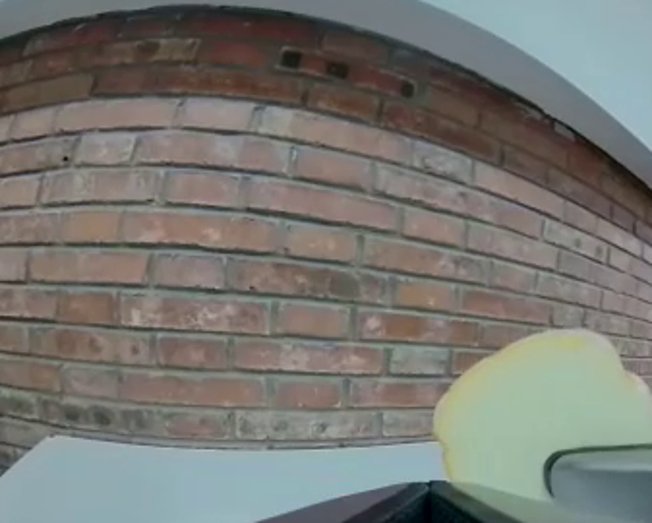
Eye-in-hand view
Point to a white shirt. No white shirt in view, so I can't say.
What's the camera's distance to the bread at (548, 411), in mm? I'd estimate 80 mm.
